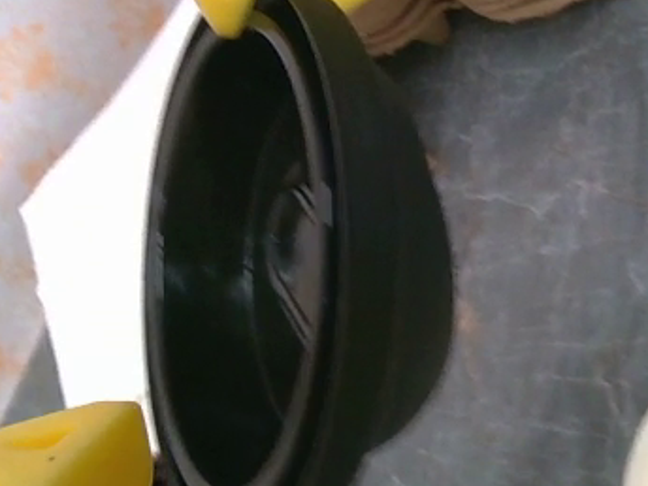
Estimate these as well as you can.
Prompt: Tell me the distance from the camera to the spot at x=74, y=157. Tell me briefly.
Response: I'd say 20.2 inches.

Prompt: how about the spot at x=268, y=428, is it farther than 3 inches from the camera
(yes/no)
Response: yes

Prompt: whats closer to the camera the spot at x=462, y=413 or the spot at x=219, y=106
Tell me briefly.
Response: Looks like the spot at x=219, y=106.

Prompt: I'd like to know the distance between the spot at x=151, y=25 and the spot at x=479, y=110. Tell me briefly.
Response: Straight line: 12.3 inches.

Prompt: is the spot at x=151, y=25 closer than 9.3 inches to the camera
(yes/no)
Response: no

